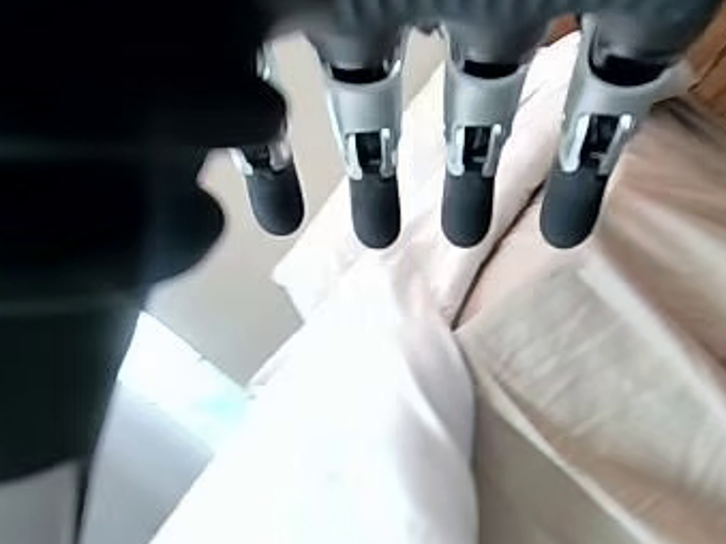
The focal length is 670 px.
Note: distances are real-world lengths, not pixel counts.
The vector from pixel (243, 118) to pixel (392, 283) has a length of 563 mm.
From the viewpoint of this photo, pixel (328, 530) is 602 mm away.
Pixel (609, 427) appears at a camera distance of 558 mm.
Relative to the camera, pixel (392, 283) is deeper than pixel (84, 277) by 569 mm.
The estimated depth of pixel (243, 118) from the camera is 70 mm.
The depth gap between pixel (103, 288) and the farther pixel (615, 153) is 81 mm.
